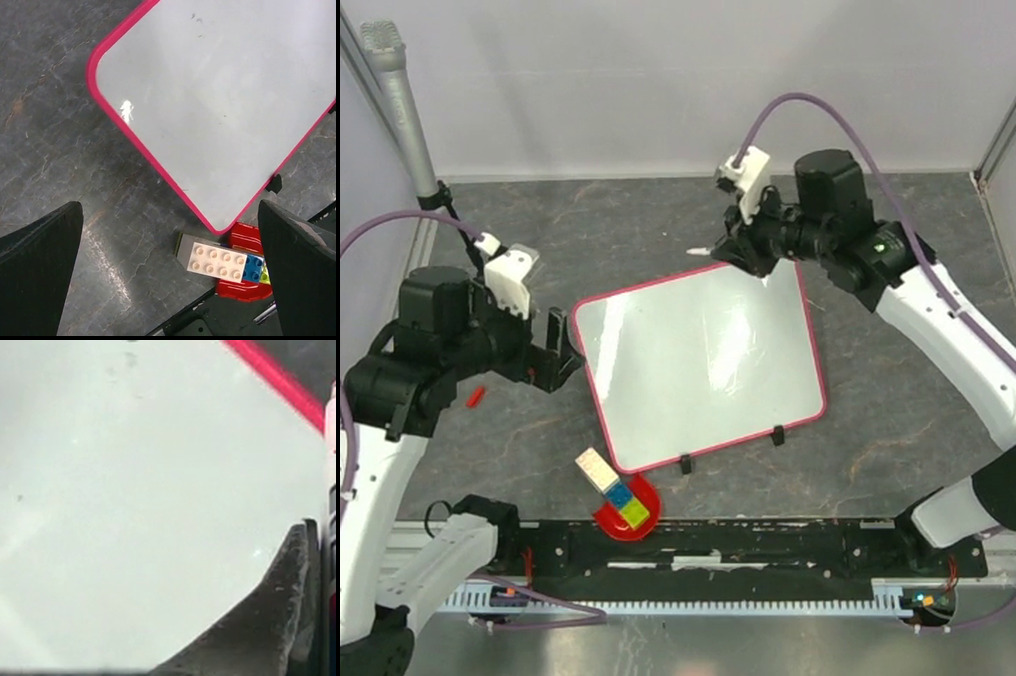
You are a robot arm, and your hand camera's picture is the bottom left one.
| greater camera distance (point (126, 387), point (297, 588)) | Point (126, 387). |
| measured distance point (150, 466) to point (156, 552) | 0.035 metres. |
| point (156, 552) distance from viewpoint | 0.302 metres. |
